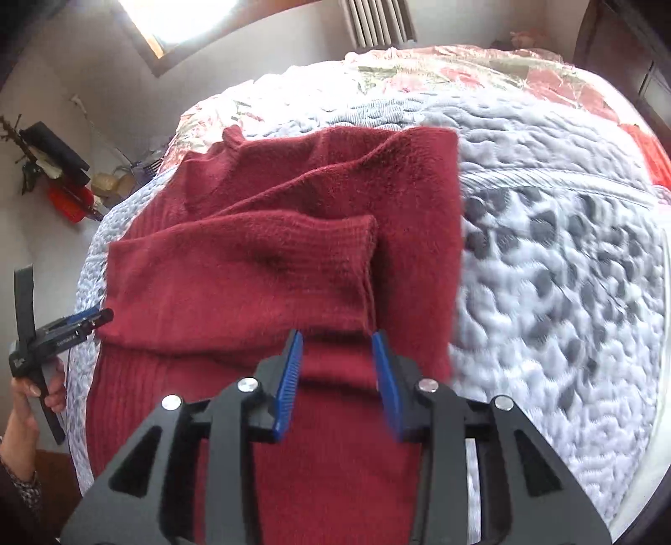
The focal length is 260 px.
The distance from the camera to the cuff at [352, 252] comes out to 163 mm.
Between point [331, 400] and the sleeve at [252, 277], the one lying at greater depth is the sleeve at [252, 277].
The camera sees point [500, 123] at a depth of 155 mm.
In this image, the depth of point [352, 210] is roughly 177 mm.
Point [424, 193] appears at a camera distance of 144 mm.
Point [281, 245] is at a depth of 186 mm.
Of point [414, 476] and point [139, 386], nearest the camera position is point [414, 476].
